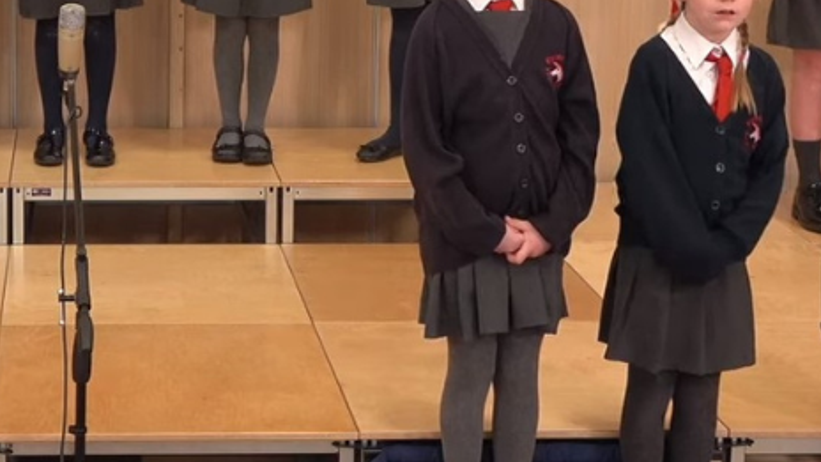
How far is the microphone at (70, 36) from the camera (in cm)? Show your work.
Edges: (75, 3), (72, 78)
Physical size across the view ~ 13.3 cm
Apparent size = sqrt((75 - 72)**2 + (78 - 3)**2) = 75 px
Focal length ~ 1730 px
Depth = focal length * physical size / apparent size = 1730 * 13.3 / 75 = 306.8 cm
